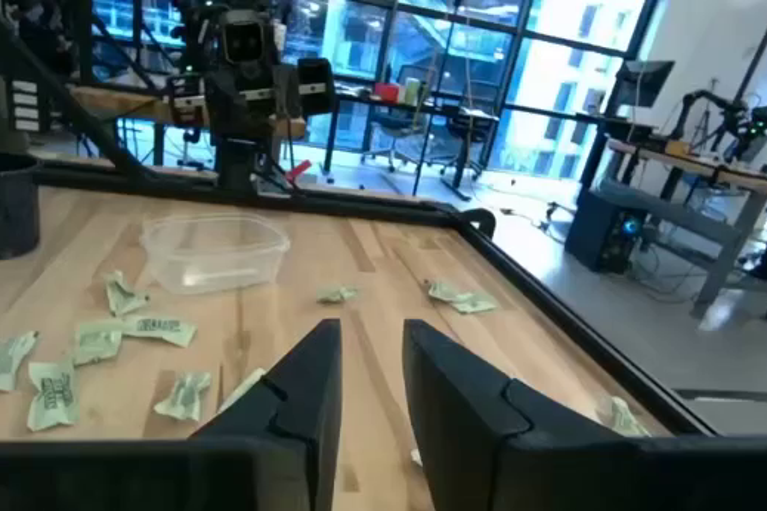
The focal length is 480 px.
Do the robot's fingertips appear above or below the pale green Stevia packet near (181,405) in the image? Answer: The robot's fingertips appear above the pale green Stevia packet near (181,405) in the image.
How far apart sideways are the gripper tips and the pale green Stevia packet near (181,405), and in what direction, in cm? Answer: Something like 11.3 centimetres to the left.
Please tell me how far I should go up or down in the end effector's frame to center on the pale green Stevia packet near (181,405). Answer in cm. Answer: The up/down offset of the pale green Stevia packet near (181,405) from the tool axis, in the gripper frame, is 14.1 centimetres down.
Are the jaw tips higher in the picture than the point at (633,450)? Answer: Yes.
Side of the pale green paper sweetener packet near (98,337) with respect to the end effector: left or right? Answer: Left, as far as I can tell.
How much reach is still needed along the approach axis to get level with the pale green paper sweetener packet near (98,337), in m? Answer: Close to 0.232 metres.
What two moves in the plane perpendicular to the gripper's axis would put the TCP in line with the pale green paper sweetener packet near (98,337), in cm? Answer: The gripper should go 19.7 centimetres to the left and 12.9 centimetres down.
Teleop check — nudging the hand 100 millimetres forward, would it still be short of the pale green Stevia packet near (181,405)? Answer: yes
